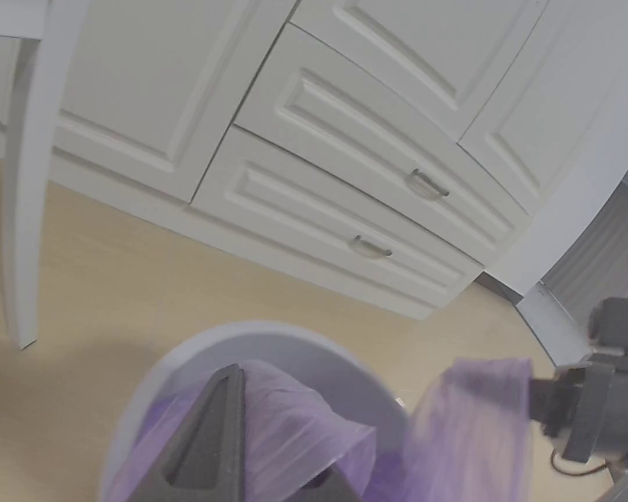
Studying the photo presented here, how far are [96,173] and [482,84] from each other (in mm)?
751

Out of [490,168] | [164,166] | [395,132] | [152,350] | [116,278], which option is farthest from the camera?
[490,168]

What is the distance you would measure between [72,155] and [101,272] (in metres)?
0.234

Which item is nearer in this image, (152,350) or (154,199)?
(152,350)

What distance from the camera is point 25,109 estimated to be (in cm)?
11.3

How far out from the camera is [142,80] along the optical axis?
0.369 m

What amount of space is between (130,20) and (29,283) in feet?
1.282

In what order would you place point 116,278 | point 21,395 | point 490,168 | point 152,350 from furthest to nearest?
point 490,168
point 116,278
point 152,350
point 21,395

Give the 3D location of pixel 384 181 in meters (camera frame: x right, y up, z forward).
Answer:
(0.139, 0.133, 0.586)

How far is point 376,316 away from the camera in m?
0.824

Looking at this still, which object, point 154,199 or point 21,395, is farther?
point 154,199

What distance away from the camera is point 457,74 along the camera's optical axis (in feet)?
1.588

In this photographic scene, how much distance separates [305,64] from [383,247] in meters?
0.436

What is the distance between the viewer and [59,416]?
0.235 metres

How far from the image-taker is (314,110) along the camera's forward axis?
46.9 centimetres

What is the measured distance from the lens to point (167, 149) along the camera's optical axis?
45.2cm

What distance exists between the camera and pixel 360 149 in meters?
0.532

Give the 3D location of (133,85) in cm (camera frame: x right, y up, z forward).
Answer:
(-27.2, 25.9, 36.9)

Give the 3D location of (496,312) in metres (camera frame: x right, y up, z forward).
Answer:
(1.060, -0.363, 1.673)

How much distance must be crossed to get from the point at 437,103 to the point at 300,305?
0.484 meters

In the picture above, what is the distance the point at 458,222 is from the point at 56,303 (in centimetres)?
79.9

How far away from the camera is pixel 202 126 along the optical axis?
44.3 centimetres

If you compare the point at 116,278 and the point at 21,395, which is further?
the point at 116,278
